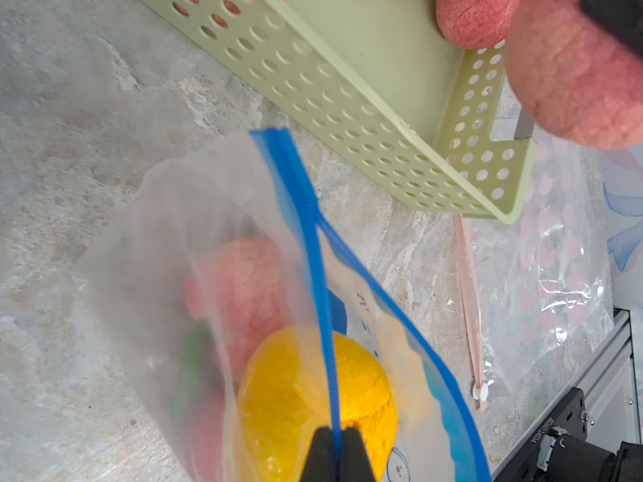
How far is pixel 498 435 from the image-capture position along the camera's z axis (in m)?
0.39

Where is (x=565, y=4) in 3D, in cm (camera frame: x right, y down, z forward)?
(7.6, -6.8, 11.3)

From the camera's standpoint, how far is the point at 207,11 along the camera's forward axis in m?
0.17

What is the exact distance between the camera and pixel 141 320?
200 millimetres

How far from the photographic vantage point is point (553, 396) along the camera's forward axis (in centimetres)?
45.7

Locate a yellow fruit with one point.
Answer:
[272,409]

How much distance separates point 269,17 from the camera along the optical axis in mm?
155

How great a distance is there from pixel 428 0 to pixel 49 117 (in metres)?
0.28

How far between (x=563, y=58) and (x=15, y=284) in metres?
0.23

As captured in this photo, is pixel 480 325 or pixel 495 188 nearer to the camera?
pixel 495 188

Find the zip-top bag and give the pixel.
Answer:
(164, 230)

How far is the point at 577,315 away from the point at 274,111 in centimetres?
46.5

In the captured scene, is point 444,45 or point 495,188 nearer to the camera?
point 495,188

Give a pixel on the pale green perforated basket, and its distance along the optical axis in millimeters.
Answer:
(332, 67), 168 millimeters

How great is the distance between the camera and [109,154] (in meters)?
0.19

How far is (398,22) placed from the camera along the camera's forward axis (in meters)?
0.29

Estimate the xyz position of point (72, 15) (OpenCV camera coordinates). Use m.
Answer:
(-0.113, -0.097, 0.178)

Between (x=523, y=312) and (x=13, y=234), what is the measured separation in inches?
16.90

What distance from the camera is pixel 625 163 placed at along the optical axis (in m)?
0.55

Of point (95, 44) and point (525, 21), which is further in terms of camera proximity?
point (95, 44)
